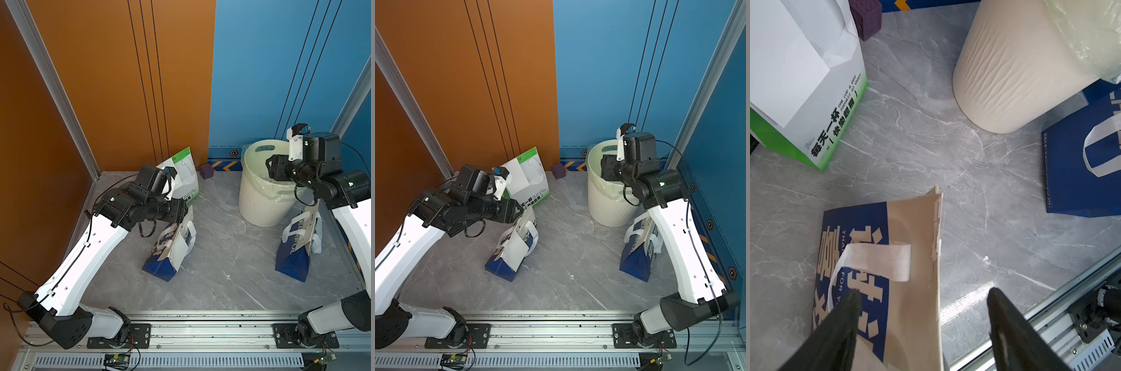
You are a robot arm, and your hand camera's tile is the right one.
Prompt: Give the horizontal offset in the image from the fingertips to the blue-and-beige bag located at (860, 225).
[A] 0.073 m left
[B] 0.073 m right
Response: A

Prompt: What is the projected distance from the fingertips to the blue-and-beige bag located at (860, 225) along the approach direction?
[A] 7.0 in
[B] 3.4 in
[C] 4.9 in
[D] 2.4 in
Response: C

